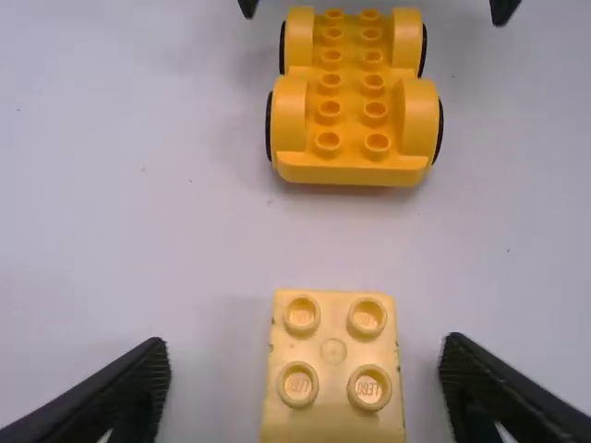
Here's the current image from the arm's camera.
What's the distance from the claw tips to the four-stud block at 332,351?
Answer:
13 millimeters.
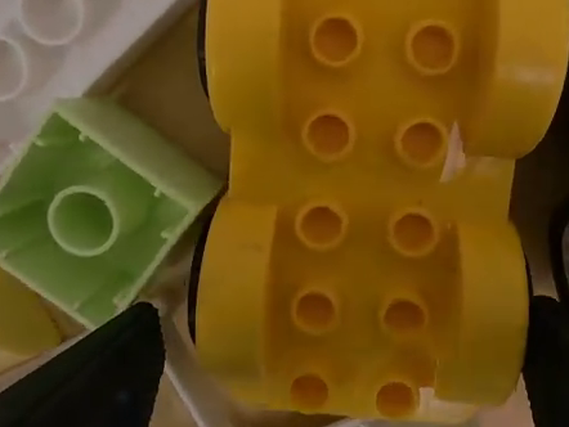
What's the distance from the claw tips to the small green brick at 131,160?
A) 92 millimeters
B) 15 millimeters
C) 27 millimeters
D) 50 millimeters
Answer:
D
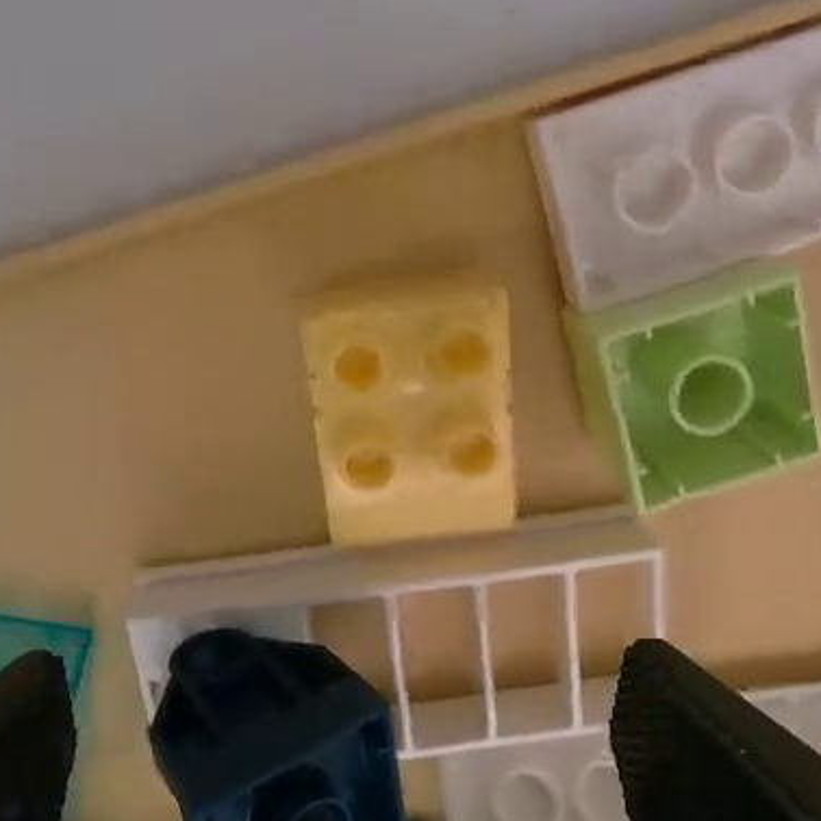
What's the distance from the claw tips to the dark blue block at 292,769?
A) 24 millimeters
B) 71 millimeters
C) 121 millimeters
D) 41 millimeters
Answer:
D
